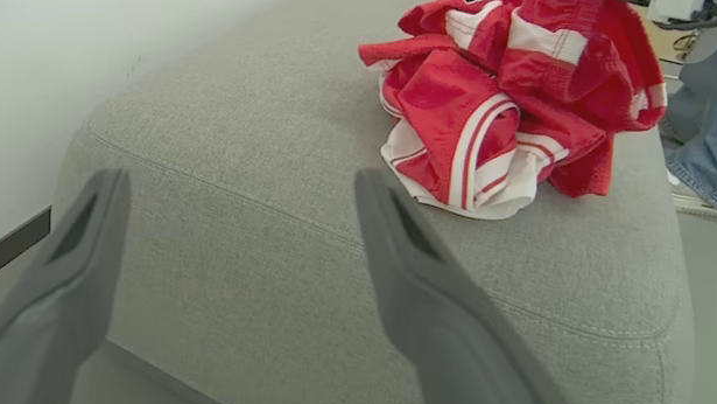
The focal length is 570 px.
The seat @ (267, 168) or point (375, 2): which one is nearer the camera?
the seat @ (267, 168)
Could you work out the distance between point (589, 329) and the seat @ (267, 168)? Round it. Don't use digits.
twenty-eight centimetres
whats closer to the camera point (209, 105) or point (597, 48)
point (597, 48)
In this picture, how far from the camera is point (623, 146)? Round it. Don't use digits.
sixty-five centimetres
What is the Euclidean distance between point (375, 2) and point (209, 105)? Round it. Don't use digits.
forty-three centimetres
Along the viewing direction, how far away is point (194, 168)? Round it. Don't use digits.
fifty centimetres
